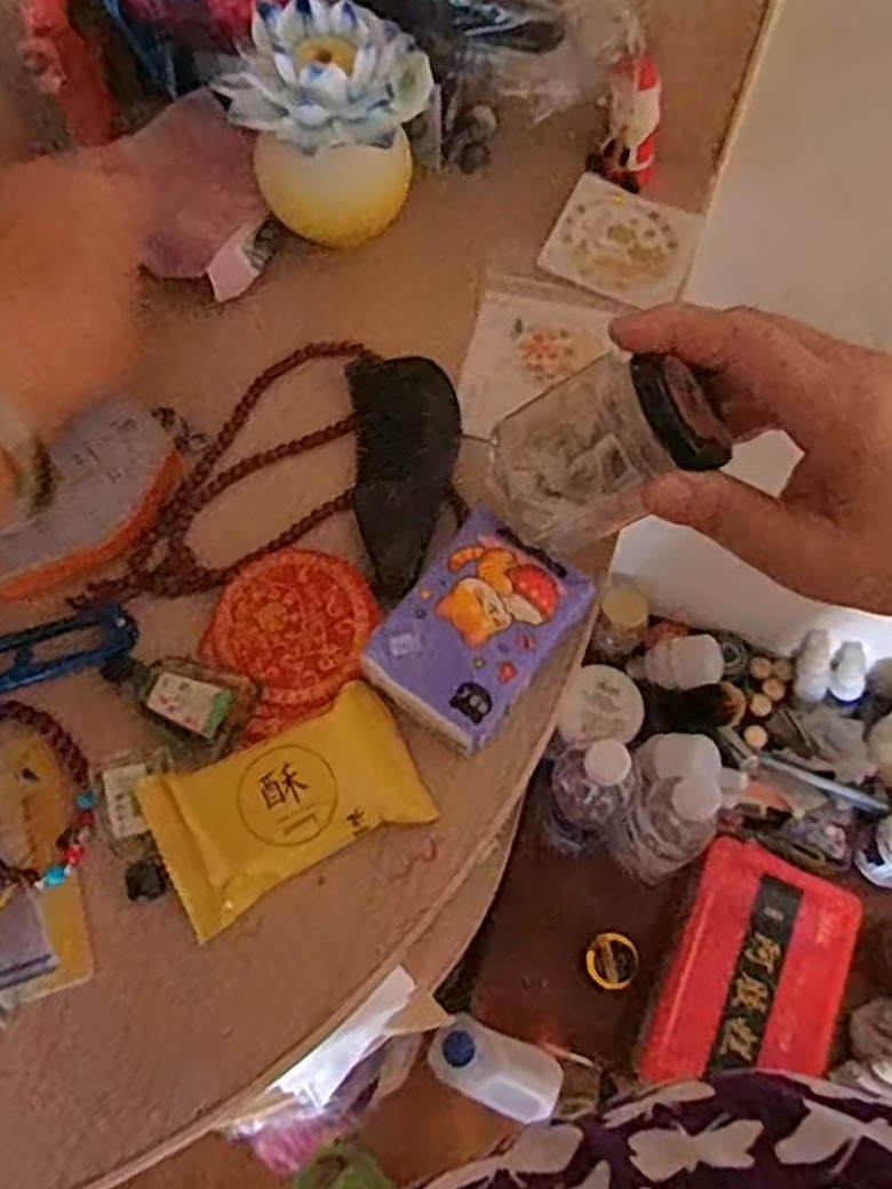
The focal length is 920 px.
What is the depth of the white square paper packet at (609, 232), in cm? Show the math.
Edges: (555, 221), (688, 274)
Physical size ≈ 6.7 cm
Size in the image = √((688 − 555)² + (274 − 221)²) = 143 px
Distance = focal length × physical size / size in the image = 920 × 6.7 / 143 = 43.1 cm
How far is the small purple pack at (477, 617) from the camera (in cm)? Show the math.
Edges: (549, 558), (420, 722)
Physical size ≈ 7.4 cm
Size in the image = √((549 − 420)² + (722 − 558)²) = 209 px
Distance = focal length × physical size / size in the image = 920 × 7.4 / 209 = 32.6 cm
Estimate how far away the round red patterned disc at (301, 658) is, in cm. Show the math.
Edges: (203, 661), (364, 577)
Physical size ≈ 6.7 cm
Size in the image = √((364 − 203)² + (661 − 577)²) = 182 px
Distance = focal length × physical size / size in the image = 920 × 6.7 / 182 = 33.9 cm
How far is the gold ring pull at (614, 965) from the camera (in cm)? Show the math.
Edges: (611, 931), (611, 992)
Physical size ≈ 5.3 cm
Size in the image = 992 − 931 = 61 px
Distance = focal length × physical size / size in the image = 920 × 5.3 / 61 = 79.9 cm
